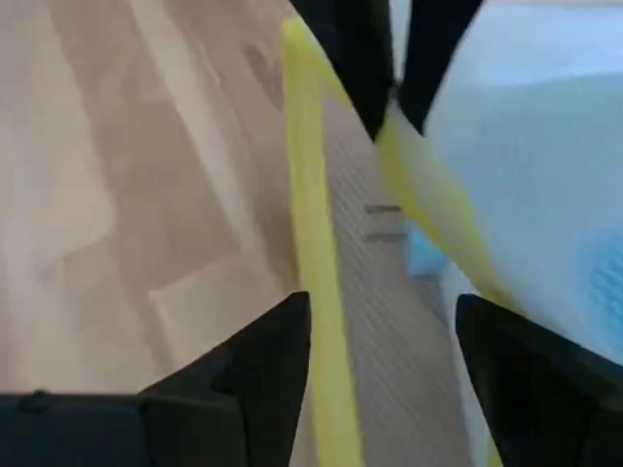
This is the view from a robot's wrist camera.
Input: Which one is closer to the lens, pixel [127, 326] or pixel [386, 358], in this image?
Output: pixel [386, 358]
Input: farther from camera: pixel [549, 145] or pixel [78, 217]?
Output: pixel [78, 217]
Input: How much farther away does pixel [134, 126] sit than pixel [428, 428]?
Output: ~78 millimetres
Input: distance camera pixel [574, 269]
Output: ~139 millimetres
